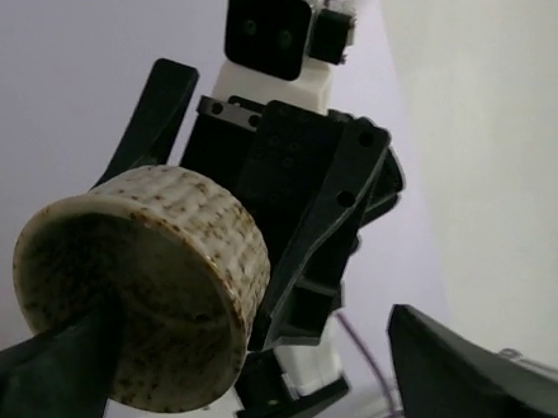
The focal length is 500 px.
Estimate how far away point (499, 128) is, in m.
1.096
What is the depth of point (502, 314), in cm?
114.1
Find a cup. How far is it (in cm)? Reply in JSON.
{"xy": [202, 251], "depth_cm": 12.5}
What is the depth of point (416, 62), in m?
1.017
